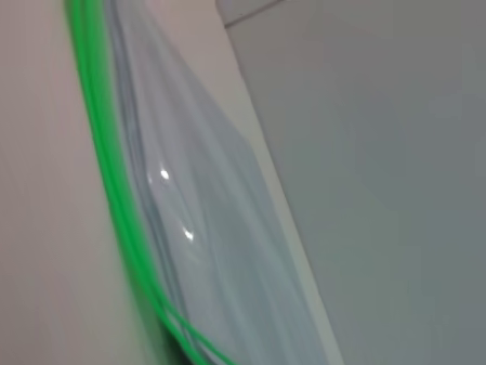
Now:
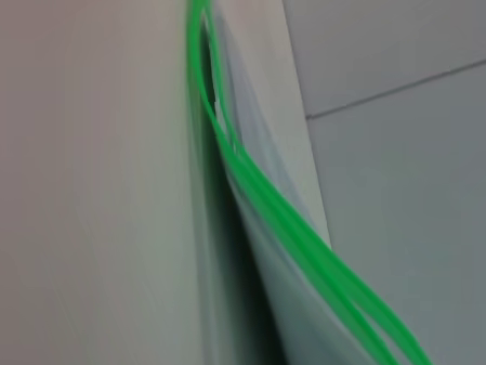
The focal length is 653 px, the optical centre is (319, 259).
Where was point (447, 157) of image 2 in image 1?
[373, 43]
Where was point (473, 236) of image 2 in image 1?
[407, 118]
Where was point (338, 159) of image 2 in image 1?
[267, 60]
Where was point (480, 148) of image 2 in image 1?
[404, 30]
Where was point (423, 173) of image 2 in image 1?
[352, 63]
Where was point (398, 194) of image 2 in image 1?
[331, 87]
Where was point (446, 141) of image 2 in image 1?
[370, 27]
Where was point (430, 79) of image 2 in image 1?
out of view
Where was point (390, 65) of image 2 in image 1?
out of view
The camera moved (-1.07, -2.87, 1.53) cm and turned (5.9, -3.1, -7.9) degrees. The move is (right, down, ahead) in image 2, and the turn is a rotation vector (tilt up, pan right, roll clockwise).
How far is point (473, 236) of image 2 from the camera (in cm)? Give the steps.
Same point in image 1: (407, 118)
Lens distortion: small
With the camera's turn undone = (407, 118) rotated by (-5.9, 3.1, 7.9) degrees = (455, 202)
Shift in y = 202 - 236 = -34 px
Pixels from centre = 202 - 259 = -57 px
Depth = (focal length · move down - pixels from centre · move ahead) / shift = (653 · (-2.87) - (-57) · 1.53) / (-34) = (-1874.11 - (-87.21)) / (-34) = -1786.9 / (-34) = 52.6 cm
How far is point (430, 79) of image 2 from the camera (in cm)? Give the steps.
Same point in image 1: out of view, so can't triangulate
Depth ≈ 57.9 cm
